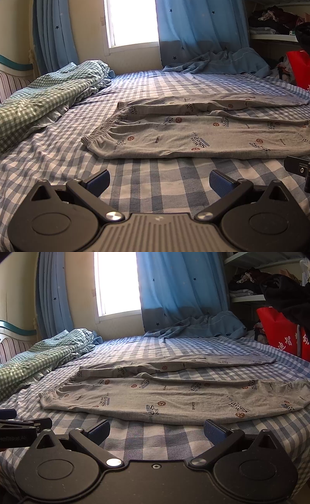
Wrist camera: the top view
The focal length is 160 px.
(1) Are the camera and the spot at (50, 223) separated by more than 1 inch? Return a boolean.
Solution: True
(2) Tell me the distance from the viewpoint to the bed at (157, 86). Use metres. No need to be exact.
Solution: 0.81 metres
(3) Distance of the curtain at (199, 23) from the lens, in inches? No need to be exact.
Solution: 49 inches
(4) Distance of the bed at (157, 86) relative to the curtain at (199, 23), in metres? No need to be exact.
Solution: 1.00 metres
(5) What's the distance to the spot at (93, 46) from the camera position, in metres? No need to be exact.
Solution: 1.27 metres
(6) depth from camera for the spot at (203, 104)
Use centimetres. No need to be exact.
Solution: 43 centimetres
